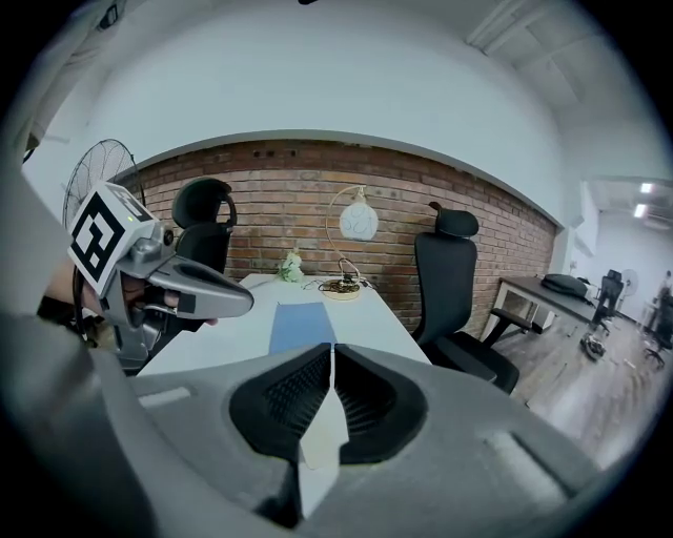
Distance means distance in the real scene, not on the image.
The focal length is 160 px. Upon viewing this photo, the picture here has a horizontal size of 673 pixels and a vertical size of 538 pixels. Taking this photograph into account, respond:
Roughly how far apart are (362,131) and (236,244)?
2.715 feet

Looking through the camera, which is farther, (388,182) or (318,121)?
(388,182)

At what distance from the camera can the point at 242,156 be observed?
0.665 m

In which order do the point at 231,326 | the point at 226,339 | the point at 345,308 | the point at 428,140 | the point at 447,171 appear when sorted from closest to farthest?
the point at 226,339, the point at 231,326, the point at 345,308, the point at 428,140, the point at 447,171

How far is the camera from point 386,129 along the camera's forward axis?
560mm

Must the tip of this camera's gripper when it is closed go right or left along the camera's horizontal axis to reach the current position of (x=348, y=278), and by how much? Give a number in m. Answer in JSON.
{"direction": "right", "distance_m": 0.068}

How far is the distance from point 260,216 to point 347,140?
22.33 inches

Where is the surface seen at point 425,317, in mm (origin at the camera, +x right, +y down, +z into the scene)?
(406, 228, 629)

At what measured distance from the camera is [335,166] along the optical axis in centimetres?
71.3

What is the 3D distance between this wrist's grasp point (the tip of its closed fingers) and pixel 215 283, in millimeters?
138

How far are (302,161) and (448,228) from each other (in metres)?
0.778

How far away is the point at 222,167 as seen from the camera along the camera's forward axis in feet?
2.200

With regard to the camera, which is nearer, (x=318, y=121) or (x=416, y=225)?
(x=318, y=121)

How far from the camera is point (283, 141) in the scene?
662 millimetres

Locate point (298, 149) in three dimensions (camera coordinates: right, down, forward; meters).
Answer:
(-0.177, -0.583, 0.680)

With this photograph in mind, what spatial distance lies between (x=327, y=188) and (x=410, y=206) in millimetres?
453

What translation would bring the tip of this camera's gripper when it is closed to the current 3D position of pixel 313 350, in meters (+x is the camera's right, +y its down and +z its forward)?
(-0.006, 0.002, -0.011)

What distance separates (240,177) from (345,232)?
0.657m

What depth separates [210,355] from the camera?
0.257 metres

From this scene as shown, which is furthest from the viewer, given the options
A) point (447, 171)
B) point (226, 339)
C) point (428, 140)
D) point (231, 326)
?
point (447, 171)

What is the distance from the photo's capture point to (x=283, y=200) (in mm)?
742

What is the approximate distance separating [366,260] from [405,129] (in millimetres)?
676

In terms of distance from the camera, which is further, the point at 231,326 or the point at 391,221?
the point at 391,221

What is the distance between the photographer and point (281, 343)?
32.6 cm

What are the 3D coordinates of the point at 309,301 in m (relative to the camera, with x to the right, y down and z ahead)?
(-0.082, 0.119, 0.536)

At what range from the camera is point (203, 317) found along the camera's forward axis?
0.120 m

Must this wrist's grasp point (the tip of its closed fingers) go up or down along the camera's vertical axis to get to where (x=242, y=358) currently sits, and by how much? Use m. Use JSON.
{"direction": "down", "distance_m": 0.133}
